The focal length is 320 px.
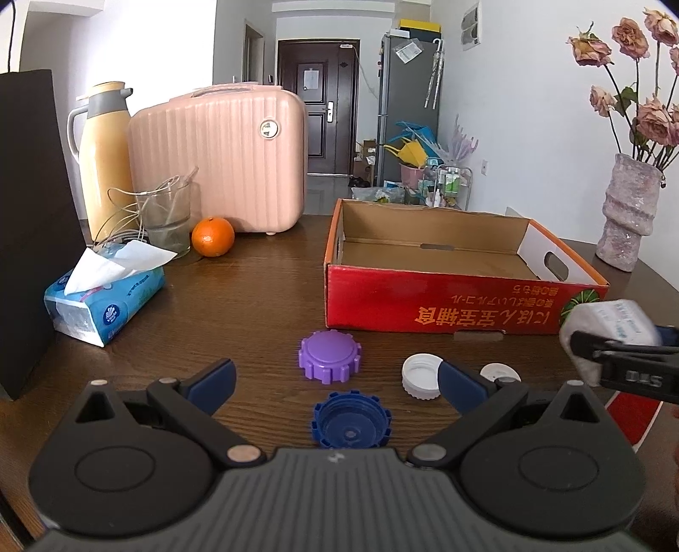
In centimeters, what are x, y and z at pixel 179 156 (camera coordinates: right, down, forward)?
(-25.0, -20.1, 42.7)

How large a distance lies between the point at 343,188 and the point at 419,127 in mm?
1697

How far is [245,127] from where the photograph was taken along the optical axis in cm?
41.1

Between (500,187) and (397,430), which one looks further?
(500,187)

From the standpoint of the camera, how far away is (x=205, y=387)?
0.107 metres

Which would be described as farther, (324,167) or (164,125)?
(324,167)

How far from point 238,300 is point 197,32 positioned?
280.7 cm

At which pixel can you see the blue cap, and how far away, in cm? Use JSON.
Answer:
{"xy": [351, 425], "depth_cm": 20.7}

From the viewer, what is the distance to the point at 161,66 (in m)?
1.967

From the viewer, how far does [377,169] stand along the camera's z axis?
10.041 feet

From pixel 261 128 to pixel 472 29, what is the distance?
7.049 ft

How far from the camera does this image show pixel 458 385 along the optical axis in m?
0.116

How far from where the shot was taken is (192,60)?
1976mm

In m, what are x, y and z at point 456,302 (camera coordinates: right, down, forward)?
(0.113, 0.018, 0.286)

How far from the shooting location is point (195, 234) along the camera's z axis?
16.61 inches

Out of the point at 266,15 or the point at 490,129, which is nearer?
the point at 490,129

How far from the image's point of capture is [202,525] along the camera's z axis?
3.7 centimetres

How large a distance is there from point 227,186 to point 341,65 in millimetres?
4488
